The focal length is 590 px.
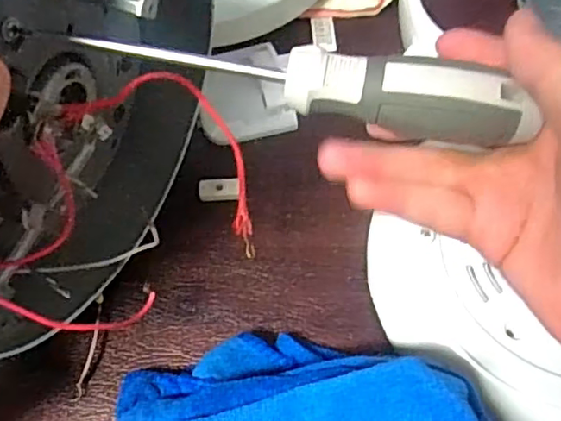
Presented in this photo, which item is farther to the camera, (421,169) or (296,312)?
(296,312)

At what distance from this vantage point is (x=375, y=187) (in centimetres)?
20.5

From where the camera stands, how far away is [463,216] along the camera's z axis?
0.680ft

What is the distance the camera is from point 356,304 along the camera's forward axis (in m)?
0.324

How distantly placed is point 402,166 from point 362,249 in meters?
0.136

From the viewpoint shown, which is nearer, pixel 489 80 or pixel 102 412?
pixel 489 80

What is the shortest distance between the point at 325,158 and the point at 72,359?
0.630 feet

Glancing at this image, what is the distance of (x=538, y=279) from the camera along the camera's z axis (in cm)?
19.4

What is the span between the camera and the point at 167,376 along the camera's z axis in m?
0.293

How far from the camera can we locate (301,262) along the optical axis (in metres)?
0.339

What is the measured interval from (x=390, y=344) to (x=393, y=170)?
0.133 metres

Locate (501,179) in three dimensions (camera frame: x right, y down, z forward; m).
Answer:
(0.078, -0.011, 0.206)

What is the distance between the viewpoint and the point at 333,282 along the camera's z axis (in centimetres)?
33.2

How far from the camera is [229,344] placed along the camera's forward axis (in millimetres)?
298

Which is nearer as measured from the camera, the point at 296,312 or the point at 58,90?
the point at 58,90

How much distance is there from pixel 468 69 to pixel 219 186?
0.638ft

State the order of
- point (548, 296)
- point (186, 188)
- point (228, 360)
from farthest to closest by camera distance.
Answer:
1. point (186, 188)
2. point (228, 360)
3. point (548, 296)

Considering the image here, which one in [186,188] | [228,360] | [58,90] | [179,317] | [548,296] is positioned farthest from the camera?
[186,188]

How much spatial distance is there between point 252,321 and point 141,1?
17.7 cm

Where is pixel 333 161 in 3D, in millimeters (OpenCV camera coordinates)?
(19, -17, 205)

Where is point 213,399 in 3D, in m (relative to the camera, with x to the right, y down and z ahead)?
(-0.030, 0.084, 0.261)

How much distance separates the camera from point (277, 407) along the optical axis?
0.243 meters
